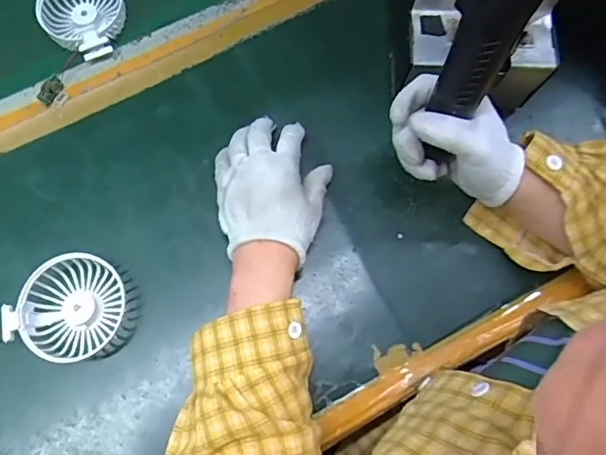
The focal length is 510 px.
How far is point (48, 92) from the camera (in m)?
0.507
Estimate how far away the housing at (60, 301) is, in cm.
44.8
